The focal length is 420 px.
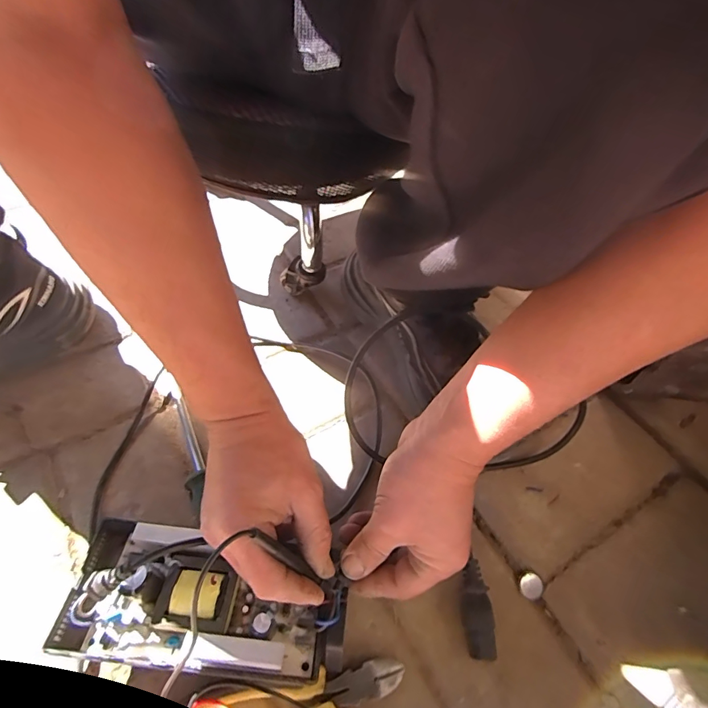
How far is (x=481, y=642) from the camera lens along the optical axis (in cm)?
29.1

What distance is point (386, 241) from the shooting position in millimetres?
296

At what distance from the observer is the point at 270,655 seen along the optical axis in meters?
0.251

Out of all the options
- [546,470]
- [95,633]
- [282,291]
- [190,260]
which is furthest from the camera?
[282,291]

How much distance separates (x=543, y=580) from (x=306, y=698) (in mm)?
194

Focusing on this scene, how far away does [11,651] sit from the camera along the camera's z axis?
11.54 inches

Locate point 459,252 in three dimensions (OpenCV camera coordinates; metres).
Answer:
(0.052, -0.050, 0.208)

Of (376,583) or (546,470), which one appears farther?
(546,470)

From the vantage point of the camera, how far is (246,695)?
27.4cm

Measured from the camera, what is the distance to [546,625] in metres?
0.319

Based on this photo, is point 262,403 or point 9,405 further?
point 9,405

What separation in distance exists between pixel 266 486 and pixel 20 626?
0.226 metres

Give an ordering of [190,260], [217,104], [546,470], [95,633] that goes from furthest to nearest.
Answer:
1. [546,470]
2. [217,104]
3. [95,633]
4. [190,260]

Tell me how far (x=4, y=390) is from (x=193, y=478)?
218 mm

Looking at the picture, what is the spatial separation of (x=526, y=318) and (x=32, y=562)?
1.302 ft

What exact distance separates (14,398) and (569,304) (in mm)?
476

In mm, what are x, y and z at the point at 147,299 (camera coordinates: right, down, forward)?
(-114, -30, 233)

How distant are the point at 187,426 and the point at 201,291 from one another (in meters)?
0.186

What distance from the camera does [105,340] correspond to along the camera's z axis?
1.498 ft

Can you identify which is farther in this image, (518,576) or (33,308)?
(33,308)

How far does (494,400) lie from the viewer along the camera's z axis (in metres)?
0.246

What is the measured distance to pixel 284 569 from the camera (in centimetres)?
24.4

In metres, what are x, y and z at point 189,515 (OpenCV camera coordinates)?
(-0.139, 0.137, 0.358)
